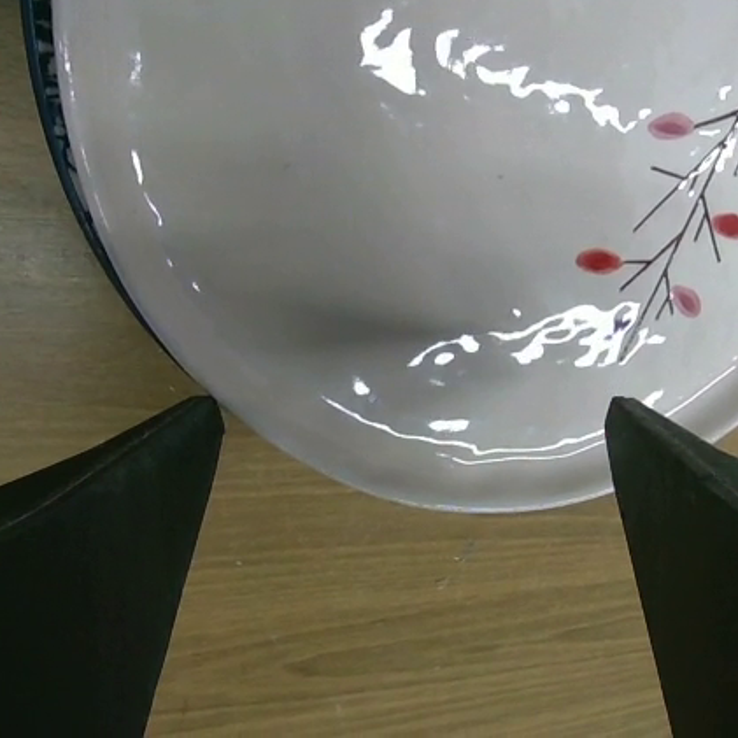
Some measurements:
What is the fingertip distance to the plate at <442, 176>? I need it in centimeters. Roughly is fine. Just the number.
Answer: 5
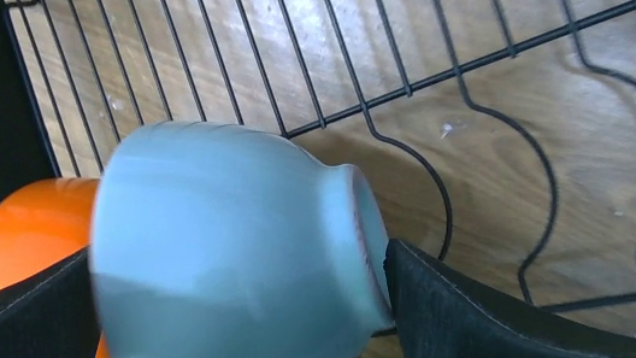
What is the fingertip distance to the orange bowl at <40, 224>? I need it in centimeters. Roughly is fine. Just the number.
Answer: 8
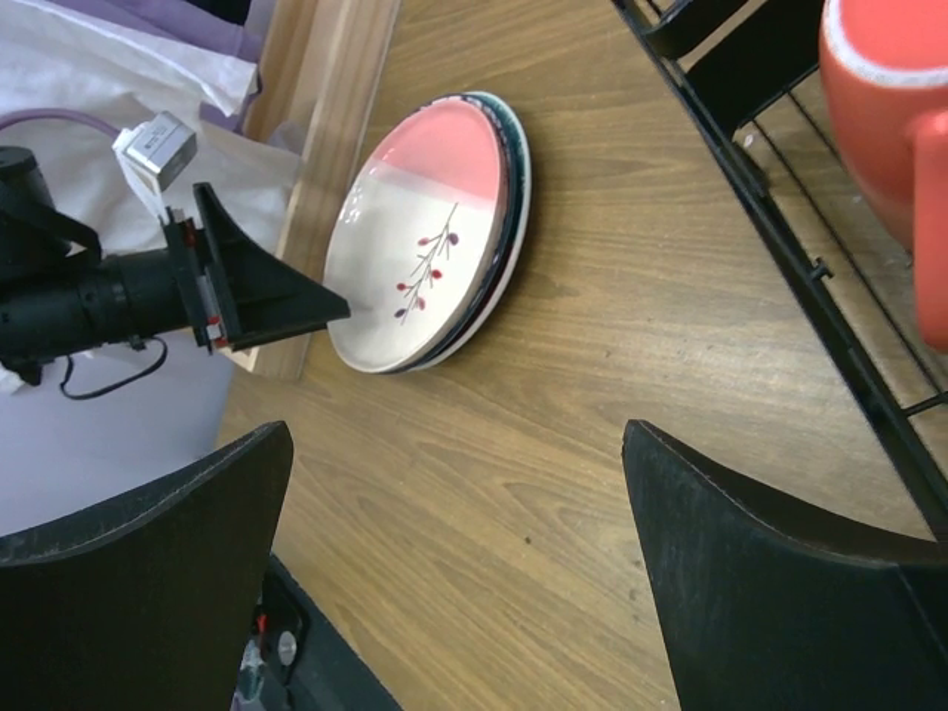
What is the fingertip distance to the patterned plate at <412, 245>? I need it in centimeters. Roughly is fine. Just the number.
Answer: 30
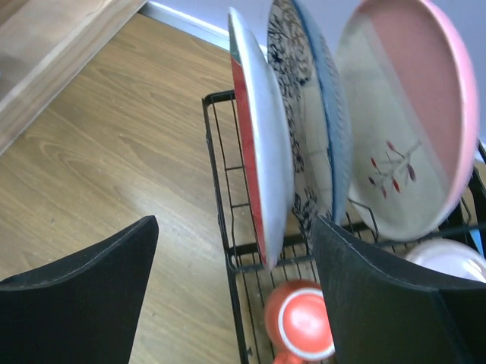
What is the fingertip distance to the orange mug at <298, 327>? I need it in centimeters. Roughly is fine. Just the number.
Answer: 16
